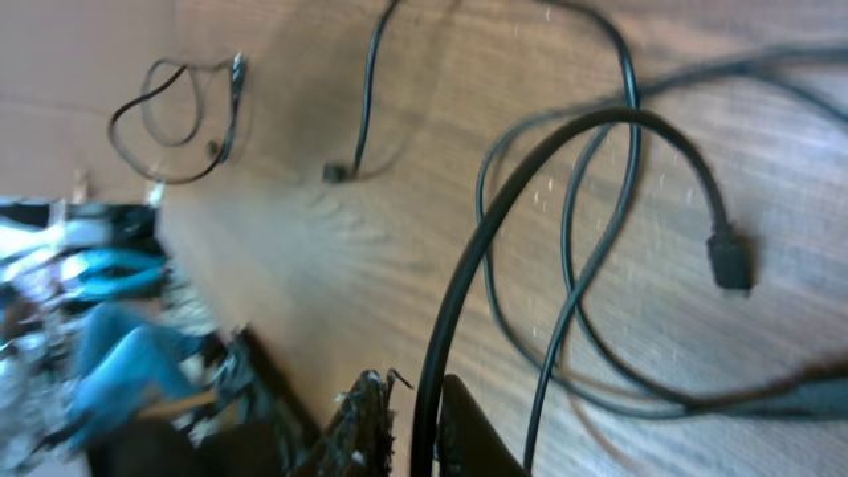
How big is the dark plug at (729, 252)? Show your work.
Actual span ≈ 2.4 cm
Edge pixels: (723, 228), (738, 289)
Apparent span = √((738 - 723)² + (289 - 228)²) = 63 px
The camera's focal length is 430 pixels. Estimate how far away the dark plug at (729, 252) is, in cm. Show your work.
Distance = focal length · actual span / apparent span = 430 · 2.4 / 63 = 16.4 cm
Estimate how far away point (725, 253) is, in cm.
16.8
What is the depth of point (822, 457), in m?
0.15
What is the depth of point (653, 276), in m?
0.19
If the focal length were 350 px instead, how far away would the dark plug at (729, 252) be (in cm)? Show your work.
Distance = focal length · actual span / apparent span = 350 · 2.4 / 63 = 13.3 cm
